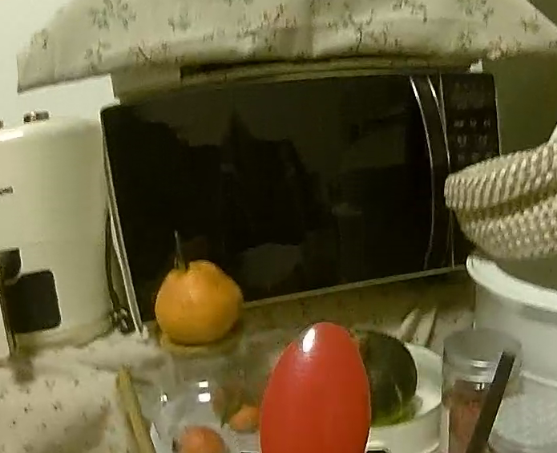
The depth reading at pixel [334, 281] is 54.4 cm.
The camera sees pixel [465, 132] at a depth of 53.9 cm.
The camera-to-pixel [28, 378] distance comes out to 52.1 cm.
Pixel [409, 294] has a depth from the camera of 60.4 cm.
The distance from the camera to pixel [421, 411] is 38.1 cm.
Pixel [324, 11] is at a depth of 48.4 cm.
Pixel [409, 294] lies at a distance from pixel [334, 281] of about 12.1 cm.
